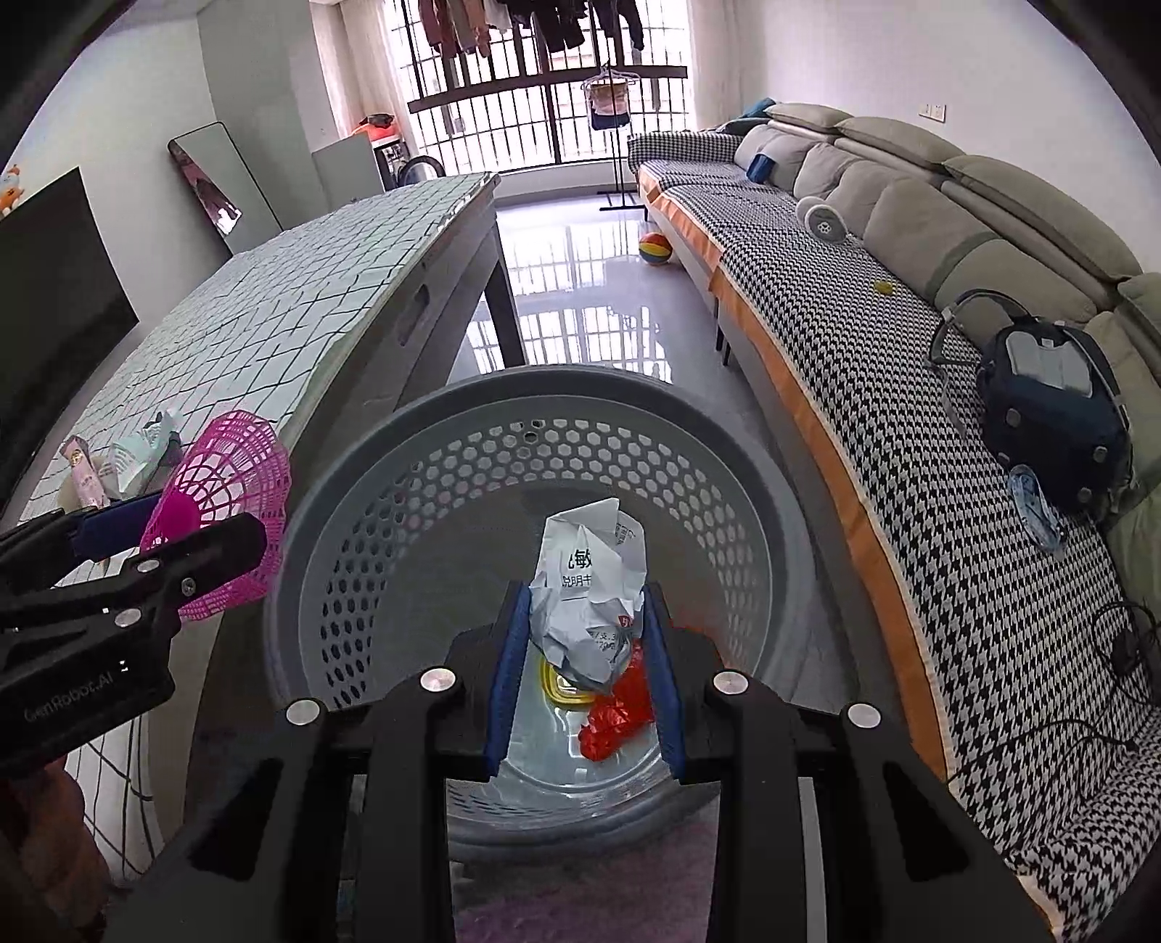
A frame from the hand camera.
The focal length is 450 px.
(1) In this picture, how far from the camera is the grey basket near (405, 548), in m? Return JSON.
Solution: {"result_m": 0.294}
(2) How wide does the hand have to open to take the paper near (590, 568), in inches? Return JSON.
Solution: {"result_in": 1.2}
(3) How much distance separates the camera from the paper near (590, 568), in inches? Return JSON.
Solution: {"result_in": 4.6}
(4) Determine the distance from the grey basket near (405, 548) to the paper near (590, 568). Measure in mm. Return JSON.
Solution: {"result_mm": 219}
